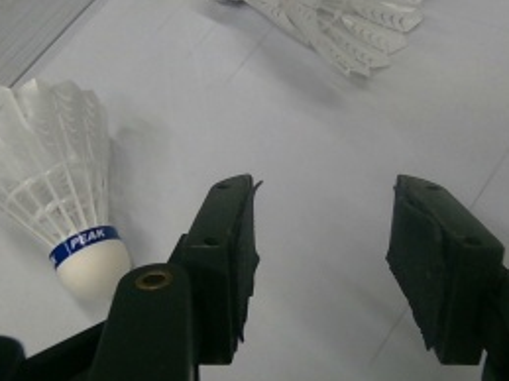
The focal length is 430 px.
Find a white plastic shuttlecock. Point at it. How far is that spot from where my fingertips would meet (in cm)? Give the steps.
Where the fingertips would meet: pixel (323, 225), depth ≈ 11.2 cm
White plastic shuttlecock: pixel (22, 140), depth ≈ 15.1 cm
Forward = object depth − fingertip depth = 15.1 − 11.2 = 3.9 cm
Right of the fingertips ≈ -10.4 cm
Down from the fingertips ≈ -2.8 cm
Distance = √(forward² + right² + down²) = √(3.9² + (-10.4)² + (-2.8)²) = 11.5 cm
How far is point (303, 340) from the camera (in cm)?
14.4
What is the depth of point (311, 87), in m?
0.186
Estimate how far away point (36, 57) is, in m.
0.246
